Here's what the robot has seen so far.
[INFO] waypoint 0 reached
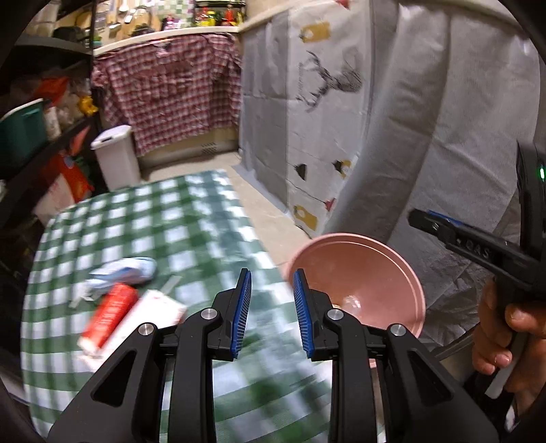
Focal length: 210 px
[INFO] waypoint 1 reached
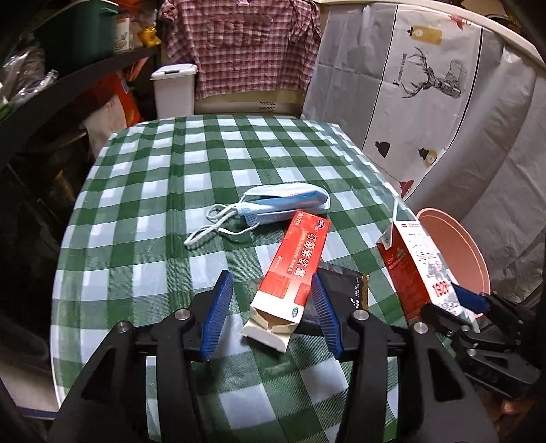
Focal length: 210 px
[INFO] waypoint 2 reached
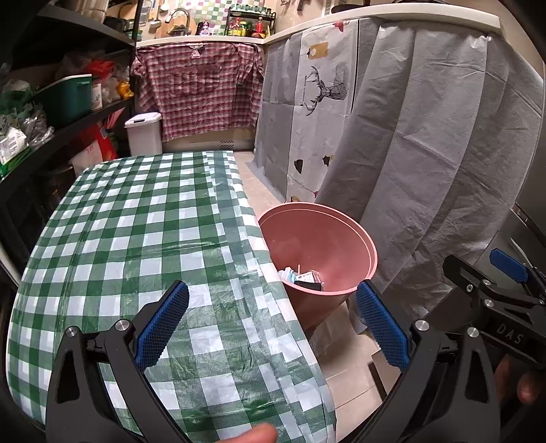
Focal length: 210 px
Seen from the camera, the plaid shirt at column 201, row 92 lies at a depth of 105cm.
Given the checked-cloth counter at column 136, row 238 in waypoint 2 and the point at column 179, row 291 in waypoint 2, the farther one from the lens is the checked-cloth counter at column 136, row 238 in waypoint 2.
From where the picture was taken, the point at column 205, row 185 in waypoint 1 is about 23cm away.
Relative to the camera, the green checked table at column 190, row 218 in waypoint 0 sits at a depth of 34cm.
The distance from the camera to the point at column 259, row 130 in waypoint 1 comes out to 35cm.
